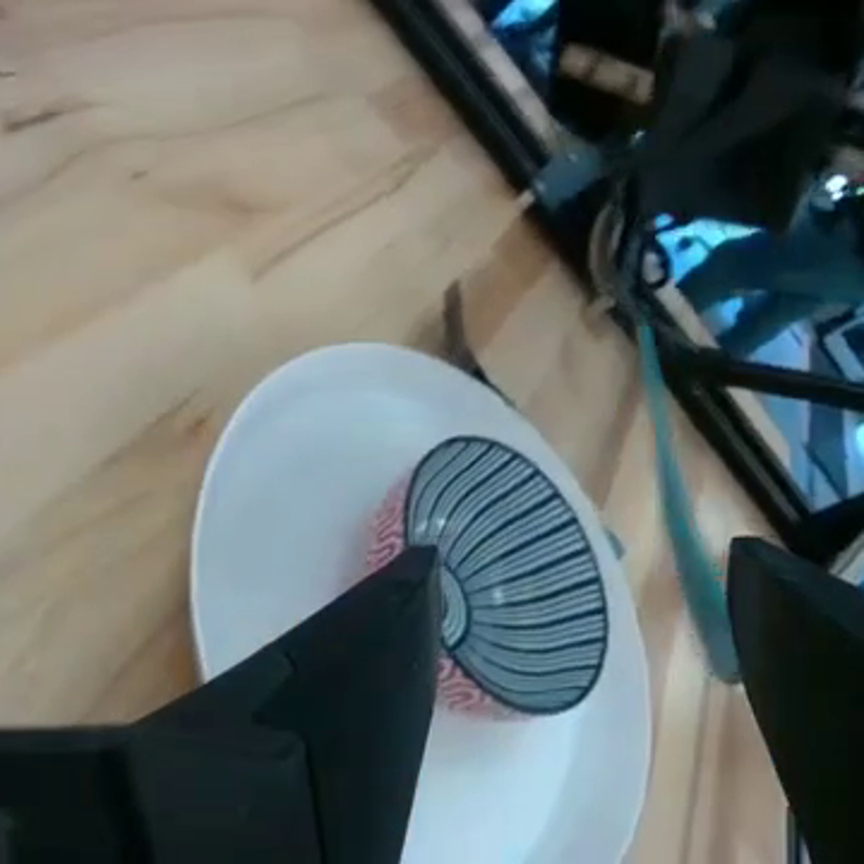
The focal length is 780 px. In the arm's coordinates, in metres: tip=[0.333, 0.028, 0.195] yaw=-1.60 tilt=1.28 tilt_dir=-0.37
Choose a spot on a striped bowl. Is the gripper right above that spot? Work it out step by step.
Striped bowl: at (478, 505)
Spot straight below the gripper: below the picture
Offset right in the picture ≈ 0.123 m
Offset up in the picture ≈ 0.173 m
Picture right, in the arm's axes = (cos(yaw), sin(yaw)) = (cos(-1.60), sin(-1.60)) = (-0.029, -1.000)
Picture up, in the arm's axes = (-sin(yaw), cos(yaw)) = (1.000, -0.029)
Move = offset right × picture right + offset up × picture up = 0.123 × (-0.029, -1.000) + 0.173 × (1.000, -0.029) = (0.169, -0.128) m
Goal = tip + move = (0.333, 0.028) + (0.169, -0.128) = (0.502, -0.100) m
Length of the move = √(0.169² + (-0.128)²) = 0.212 m
Lined up (within 0.02 m)? 0.212 ≥ 0.02, so no
